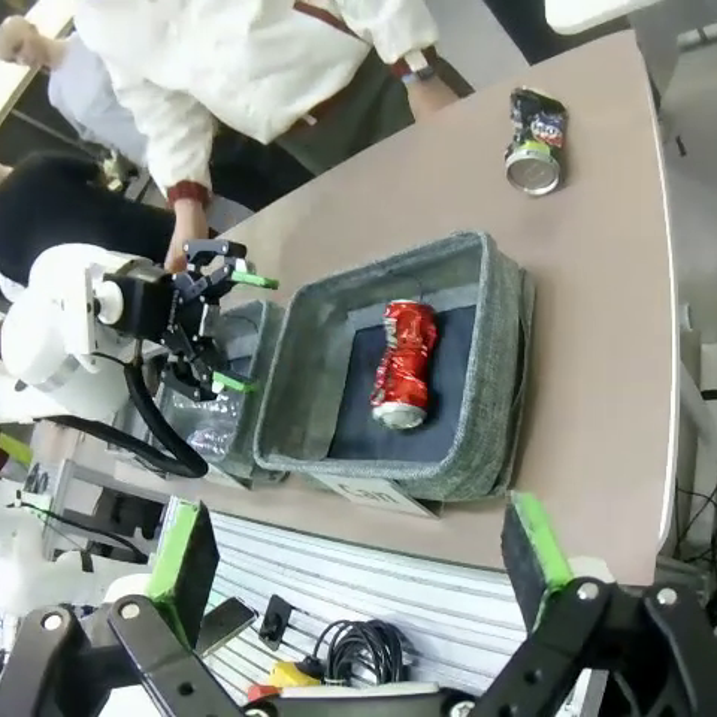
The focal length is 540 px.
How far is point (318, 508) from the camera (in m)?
0.611
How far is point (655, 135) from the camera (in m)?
0.432
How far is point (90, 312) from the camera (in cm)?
46.6
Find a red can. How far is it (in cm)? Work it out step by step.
Location: (402, 363)
Edge pixels: (395, 427), (414, 300)
Size in pixels = sqrt((414 - 395)^2 + (427 - 300)^2) = 128 px
True size: about 12.6 cm
Distance = focal length * true size / size in pixels = 540 * 12.6 / 128 = 53.2 cm
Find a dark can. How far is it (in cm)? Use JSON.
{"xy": [537, 141], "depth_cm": 50.0}
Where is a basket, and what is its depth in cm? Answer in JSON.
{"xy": [502, 360], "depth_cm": 42.0}
